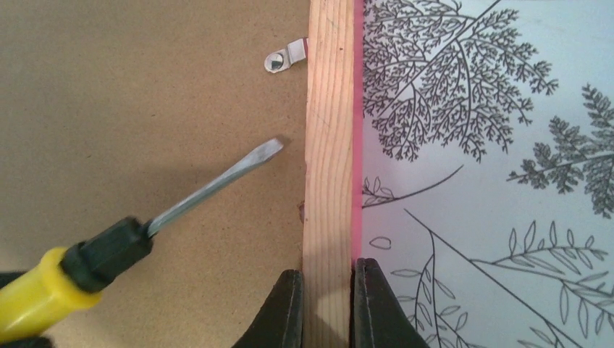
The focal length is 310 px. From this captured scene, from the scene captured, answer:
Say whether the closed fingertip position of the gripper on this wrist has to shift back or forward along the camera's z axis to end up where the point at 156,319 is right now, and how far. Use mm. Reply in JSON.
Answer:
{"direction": "forward", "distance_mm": 19}

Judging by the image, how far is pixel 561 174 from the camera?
0.089m

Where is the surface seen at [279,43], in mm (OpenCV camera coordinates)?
(-10, -47, 111)

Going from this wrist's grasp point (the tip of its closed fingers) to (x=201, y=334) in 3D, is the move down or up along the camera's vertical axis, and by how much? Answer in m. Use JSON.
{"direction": "down", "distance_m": 0.022}

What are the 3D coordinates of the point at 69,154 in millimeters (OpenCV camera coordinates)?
(-105, -10, 136)

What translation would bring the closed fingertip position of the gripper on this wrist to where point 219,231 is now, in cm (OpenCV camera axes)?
(-3.3, -1.5, 1.4)

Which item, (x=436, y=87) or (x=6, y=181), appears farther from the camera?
(x=6, y=181)

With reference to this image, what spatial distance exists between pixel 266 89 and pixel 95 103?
0.265 ft

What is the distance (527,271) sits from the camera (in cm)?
8.9

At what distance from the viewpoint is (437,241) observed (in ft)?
0.320

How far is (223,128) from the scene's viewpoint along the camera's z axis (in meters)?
0.114

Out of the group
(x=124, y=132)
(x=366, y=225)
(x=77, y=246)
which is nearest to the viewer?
(x=77, y=246)

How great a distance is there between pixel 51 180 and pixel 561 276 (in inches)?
7.68

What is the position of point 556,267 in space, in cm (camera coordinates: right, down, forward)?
(7.0, 2.6, 8.7)

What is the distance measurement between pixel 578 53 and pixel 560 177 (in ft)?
0.122

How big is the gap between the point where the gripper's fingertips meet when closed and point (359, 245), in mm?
19

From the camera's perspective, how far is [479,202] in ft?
0.311

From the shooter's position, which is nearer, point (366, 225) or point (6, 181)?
point (366, 225)

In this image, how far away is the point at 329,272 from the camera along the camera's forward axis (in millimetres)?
88

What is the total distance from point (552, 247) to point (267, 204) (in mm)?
86

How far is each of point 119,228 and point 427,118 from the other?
99 mm

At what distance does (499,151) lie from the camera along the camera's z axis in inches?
3.72

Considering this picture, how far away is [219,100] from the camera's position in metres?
0.115

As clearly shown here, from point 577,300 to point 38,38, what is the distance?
0.239 meters

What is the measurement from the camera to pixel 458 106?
0.326 ft

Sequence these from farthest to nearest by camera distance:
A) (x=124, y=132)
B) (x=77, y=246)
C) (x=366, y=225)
(x=124, y=132)
(x=366, y=225)
(x=77, y=246)

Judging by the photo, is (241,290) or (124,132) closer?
(241,290)
